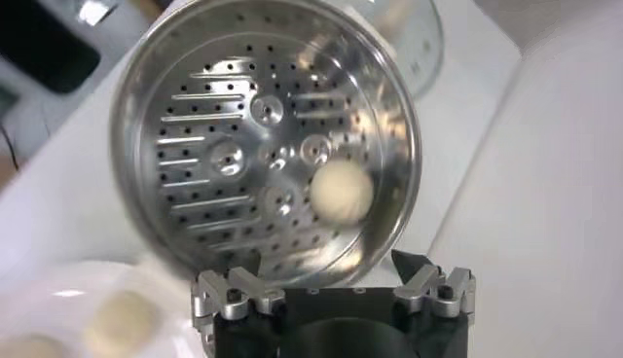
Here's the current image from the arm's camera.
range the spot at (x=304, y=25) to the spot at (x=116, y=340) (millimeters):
465
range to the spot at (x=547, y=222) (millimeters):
422
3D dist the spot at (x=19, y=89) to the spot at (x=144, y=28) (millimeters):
359
